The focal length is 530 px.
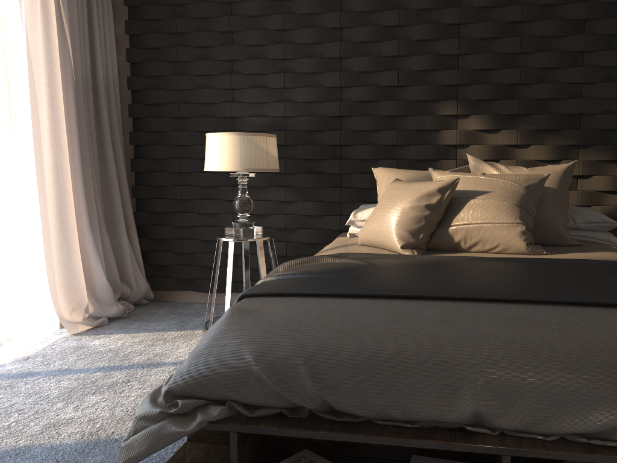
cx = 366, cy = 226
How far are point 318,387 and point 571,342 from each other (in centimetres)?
75

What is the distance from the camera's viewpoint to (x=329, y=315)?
170cm

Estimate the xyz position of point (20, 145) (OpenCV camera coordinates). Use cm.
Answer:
(-190, -44, 290)

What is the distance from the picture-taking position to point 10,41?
2.79m

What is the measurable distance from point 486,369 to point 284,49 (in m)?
2.87

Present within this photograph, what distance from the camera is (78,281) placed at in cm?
330

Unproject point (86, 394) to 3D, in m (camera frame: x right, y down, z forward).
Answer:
(-1.28, 0.77, 2.41)

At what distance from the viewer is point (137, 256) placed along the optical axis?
3941 mm

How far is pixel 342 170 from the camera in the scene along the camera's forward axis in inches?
146

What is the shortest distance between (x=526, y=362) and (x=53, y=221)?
2901mm

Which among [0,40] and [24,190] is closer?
[0,40]

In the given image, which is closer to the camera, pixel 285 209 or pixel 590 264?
pixel 590 264

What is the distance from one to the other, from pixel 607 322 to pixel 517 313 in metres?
0.26

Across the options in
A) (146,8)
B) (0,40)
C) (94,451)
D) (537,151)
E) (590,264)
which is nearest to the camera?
(94,451)

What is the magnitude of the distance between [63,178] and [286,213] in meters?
1.42

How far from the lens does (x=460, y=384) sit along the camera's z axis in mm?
1516

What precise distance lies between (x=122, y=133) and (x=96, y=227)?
84 centimetres

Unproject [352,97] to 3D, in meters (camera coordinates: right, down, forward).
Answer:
(-0.10, -0.89, 3.68)

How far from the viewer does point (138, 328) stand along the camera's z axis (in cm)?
342

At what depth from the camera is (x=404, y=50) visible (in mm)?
3569

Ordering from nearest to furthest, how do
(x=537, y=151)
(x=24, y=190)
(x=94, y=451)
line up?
(x=94, y=451) → (x=24, y=190) → (x=537, y=151)

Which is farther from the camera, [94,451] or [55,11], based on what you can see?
[55,11]

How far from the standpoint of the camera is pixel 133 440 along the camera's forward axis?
160 cm
